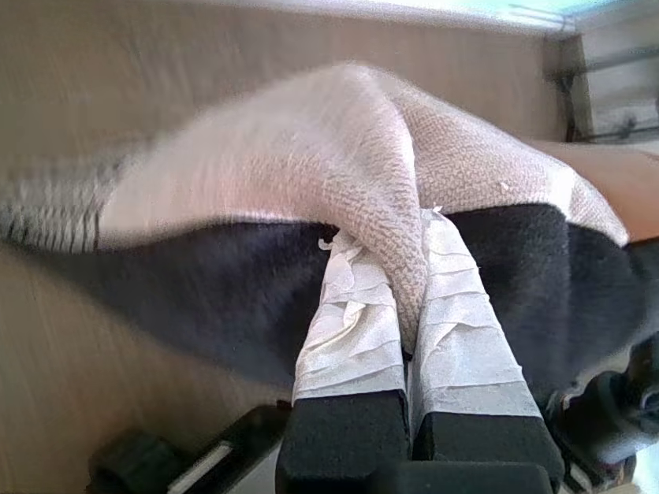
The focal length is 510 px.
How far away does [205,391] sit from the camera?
756 millimetres

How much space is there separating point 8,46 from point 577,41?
2105mm

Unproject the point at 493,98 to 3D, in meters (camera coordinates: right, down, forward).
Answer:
(0.527, -0.478, 1.633)

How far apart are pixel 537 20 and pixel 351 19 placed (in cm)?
105.3

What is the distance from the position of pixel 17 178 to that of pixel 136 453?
360mm

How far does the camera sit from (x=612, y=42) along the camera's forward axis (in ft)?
6.557

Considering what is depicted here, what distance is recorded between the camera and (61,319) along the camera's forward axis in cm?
62.1

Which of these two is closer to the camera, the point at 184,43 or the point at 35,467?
the point at 35,467

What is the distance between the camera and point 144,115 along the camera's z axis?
0.739m

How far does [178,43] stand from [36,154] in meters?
0.275

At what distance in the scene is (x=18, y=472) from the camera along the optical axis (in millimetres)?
569

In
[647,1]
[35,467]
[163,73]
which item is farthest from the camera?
[647,1]

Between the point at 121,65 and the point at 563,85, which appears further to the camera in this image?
the point at 563,85

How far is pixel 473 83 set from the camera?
4.984 ft

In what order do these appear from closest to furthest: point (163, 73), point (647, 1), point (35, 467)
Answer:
point (35, 467) → point (163, 73) → point (647, 1)

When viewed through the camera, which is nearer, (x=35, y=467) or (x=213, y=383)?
(x=35, y=467)

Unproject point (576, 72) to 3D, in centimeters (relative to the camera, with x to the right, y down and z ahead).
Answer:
(103.1, -73.1, 210.7)

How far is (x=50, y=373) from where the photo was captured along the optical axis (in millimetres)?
605

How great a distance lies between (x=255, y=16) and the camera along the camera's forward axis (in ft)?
2.884

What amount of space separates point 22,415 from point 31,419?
0.010 m

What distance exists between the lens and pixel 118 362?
0.666 meters

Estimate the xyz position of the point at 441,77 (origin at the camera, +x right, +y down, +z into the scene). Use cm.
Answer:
(29.8, -45.3, 136.5)

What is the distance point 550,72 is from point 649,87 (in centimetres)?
37.8
